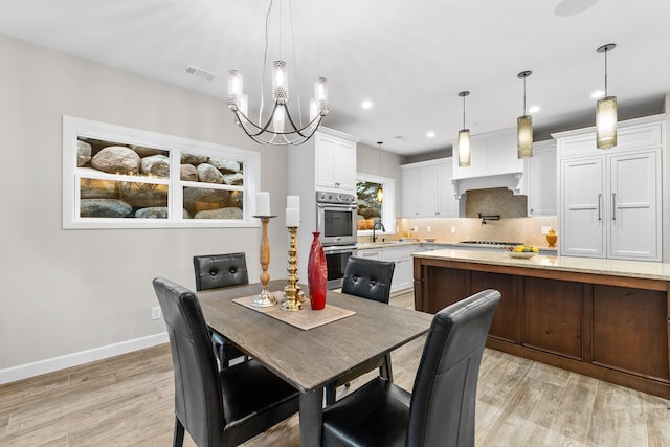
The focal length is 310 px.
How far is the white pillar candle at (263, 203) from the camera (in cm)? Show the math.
Edge pixels: (263, 191), (263, 216)
Actual span ≈ 14.4 cm
Apparent span = 216 - 191 = 25 px
Distance from the camera = focal length · actual span / apparent span = 310 · 14.4 / 25 = 178.6 cm
